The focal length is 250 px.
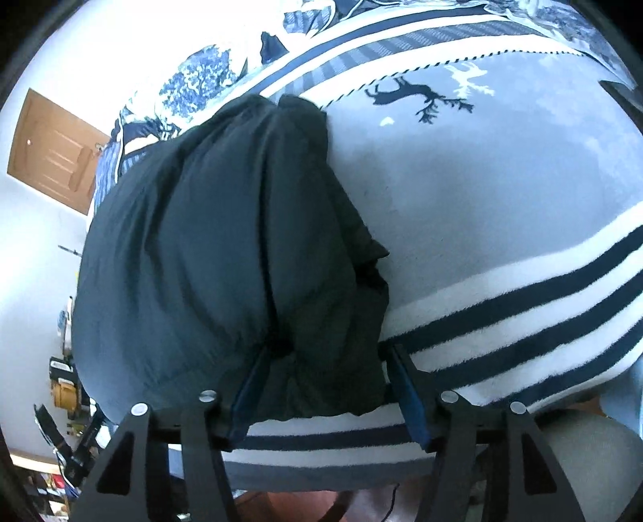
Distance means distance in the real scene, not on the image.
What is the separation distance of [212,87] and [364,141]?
761 mm

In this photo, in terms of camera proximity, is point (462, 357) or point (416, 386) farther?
point (462, 357)

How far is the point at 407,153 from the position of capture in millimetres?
163

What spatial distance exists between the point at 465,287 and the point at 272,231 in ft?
0.343

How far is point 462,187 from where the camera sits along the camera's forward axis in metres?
0.137

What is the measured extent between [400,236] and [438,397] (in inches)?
4.04

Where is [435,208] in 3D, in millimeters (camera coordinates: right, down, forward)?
(70, -47, 142)

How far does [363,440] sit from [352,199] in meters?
0.165

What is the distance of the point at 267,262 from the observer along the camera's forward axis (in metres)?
0.112

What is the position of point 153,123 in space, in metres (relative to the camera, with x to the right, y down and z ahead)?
(-0.696, -0.645, 0.654)

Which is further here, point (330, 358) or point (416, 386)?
point (330, 358)

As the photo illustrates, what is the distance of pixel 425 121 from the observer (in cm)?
16.4

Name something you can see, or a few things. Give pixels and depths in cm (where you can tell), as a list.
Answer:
- garment (209, 249)
- blanket (482, 209): 12.7 cm

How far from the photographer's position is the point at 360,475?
119mm

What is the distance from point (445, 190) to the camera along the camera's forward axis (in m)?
0.142

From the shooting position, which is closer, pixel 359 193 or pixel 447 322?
pixel 447 322

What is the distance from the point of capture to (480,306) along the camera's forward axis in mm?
112

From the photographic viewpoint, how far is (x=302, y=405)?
0.116 meters
